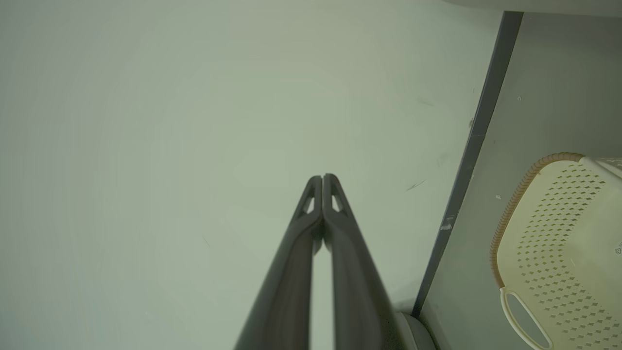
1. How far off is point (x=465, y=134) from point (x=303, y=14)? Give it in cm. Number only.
50.7
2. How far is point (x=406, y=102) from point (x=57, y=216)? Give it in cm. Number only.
86.2
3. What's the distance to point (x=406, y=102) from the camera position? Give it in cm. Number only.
56.3
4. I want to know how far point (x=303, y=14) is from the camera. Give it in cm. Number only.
42.7
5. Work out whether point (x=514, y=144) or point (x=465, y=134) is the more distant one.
point (x=465, y=134)
